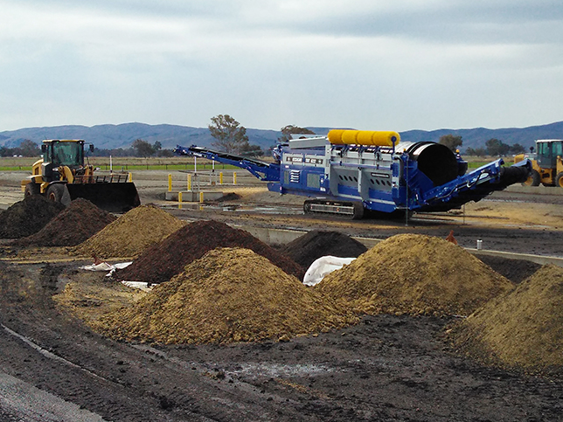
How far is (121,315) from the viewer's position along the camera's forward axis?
1080 centimetres

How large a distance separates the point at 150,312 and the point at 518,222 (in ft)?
61.3

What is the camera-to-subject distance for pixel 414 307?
11553mm

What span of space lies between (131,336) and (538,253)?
36.4 ft

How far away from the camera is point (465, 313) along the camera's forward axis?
1136 centimetres

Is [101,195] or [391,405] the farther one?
[101,195]

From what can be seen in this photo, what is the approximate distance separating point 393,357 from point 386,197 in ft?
51.8

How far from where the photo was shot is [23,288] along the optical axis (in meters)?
13.6

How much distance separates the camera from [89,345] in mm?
9494

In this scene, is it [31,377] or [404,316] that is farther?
[404,316]

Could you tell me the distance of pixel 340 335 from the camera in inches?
399

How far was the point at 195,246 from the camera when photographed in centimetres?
1466

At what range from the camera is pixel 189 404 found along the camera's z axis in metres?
7.21

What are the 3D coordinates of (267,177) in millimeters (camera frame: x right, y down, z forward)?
(-525, -1292, 30127)

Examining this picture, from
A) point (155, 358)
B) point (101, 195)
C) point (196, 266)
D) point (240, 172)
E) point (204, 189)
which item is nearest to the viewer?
point (155, 358)

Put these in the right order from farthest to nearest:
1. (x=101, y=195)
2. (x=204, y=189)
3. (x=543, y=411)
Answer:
(x=204, y=189)
(x=101, y=195)
(x=543, y=411)

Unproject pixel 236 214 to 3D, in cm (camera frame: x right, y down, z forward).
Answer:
(-165, 13, 2848)

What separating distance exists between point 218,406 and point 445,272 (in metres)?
5.89

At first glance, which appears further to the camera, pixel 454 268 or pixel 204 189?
pixel 204 189

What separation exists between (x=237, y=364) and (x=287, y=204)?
81.5ft

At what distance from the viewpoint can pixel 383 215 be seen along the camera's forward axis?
2617 cm

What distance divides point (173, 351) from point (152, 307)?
150cm

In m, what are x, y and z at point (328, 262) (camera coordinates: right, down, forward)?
(0.84, 0.93, 13.96)
